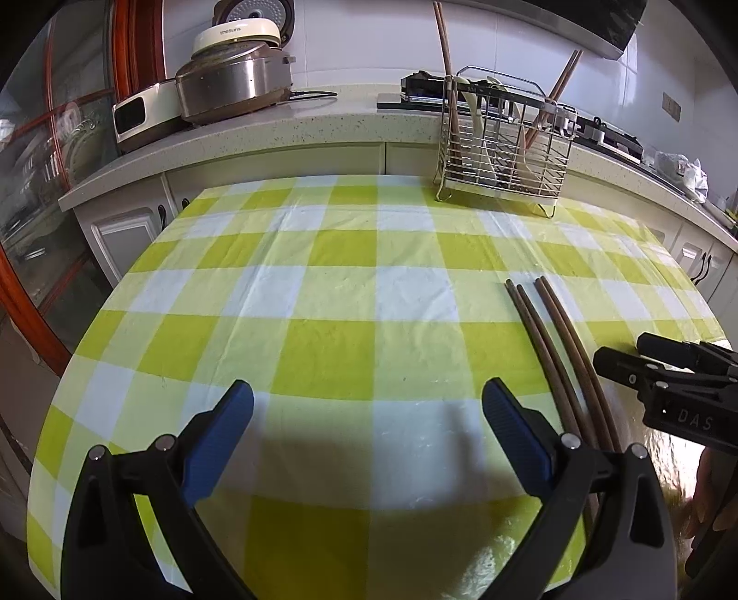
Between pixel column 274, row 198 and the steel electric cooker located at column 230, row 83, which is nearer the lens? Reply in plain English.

For the steel electric cooker located at column 230, row 83 versus pixel column 274, row 198, closer to the camera is pixel column 274, row 198.

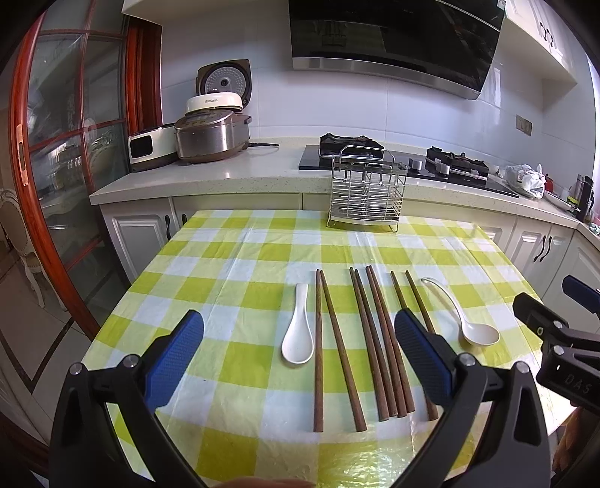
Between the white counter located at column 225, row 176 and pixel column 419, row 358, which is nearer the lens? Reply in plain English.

For pixel column 419, row 358 versus the white counter located at column 225, row 176, closer to the camera is pixel column 419, row 358.

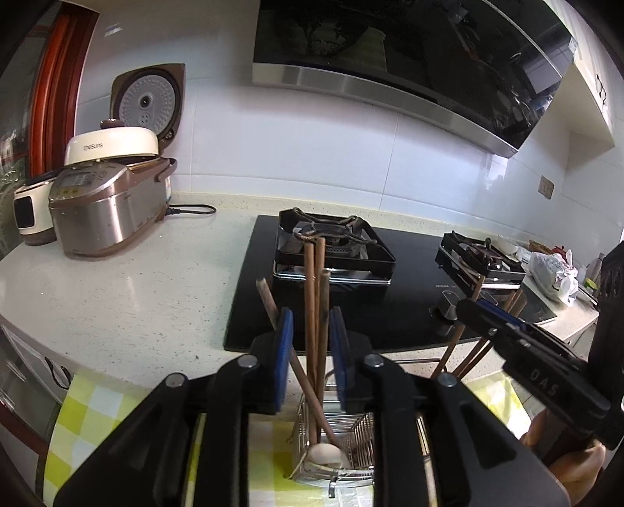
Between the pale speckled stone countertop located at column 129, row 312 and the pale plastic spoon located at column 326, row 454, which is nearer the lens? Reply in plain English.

For the pale plastic spoon located at column 326, row 454 versus the pale speckled stone countertop located at column 129, row 312, closer to the camera is the pale plastic spoon.

